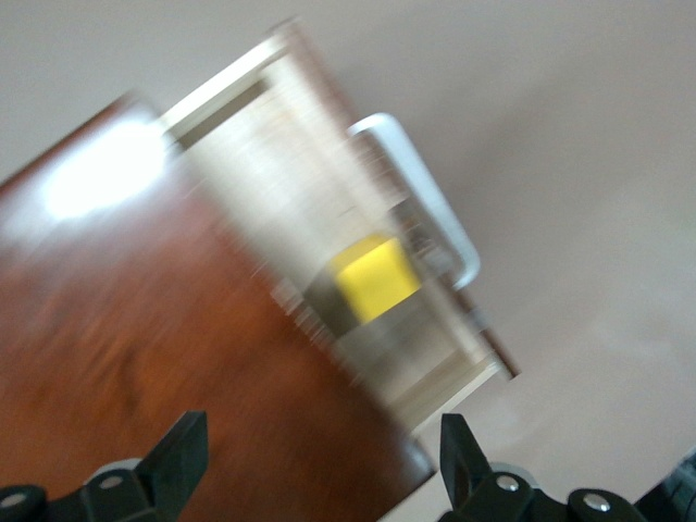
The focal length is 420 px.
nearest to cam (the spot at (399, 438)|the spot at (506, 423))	The spot at (399, 438)
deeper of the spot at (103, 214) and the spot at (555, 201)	The spot at (555, 201)
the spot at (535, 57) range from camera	501 mm
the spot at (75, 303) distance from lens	251 mm
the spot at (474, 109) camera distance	498 mm
